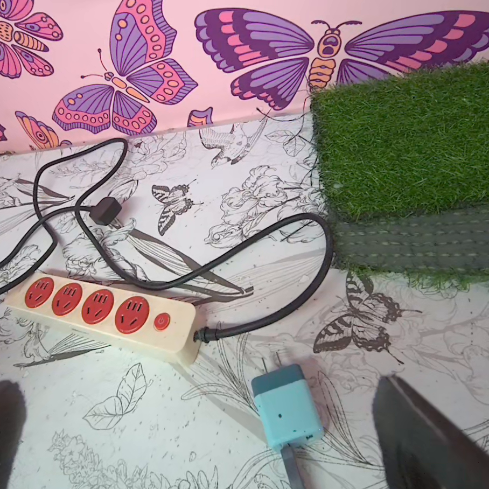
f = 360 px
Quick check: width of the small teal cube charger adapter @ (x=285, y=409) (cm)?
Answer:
The true width of the small teal cube charger adapter @ (x=285, y=409) is 4.1 centimetres.
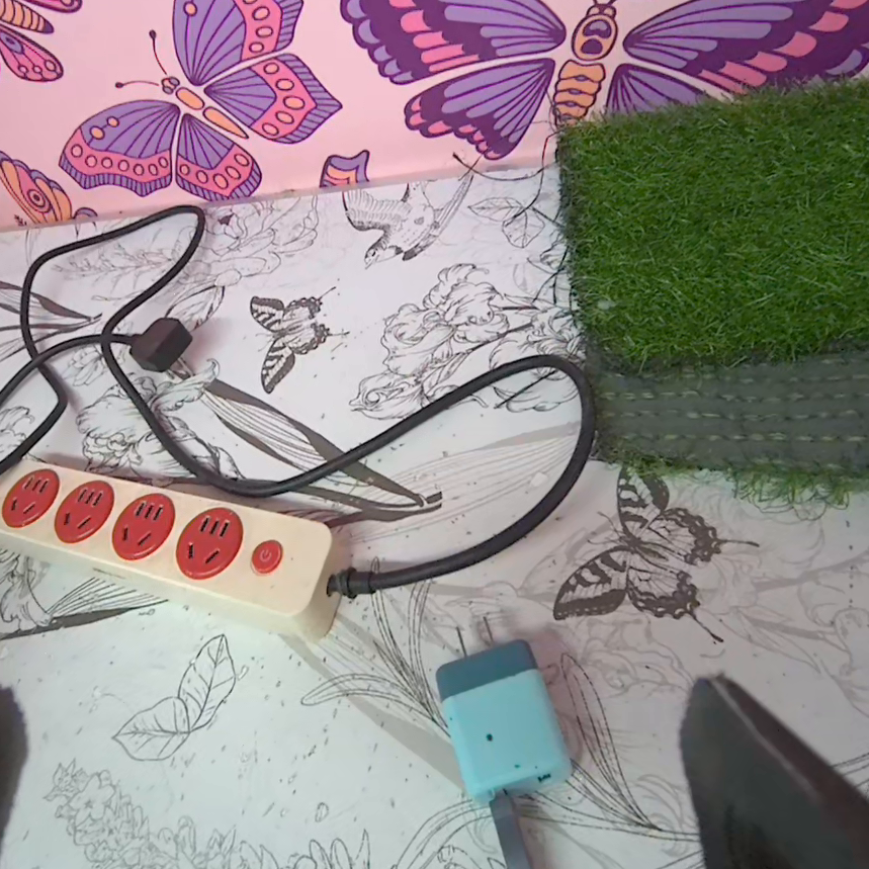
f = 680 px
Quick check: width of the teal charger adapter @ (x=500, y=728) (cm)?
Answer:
The true width of the teal charger adapter @ (x=500, y=728) is 4.1 centimetres.
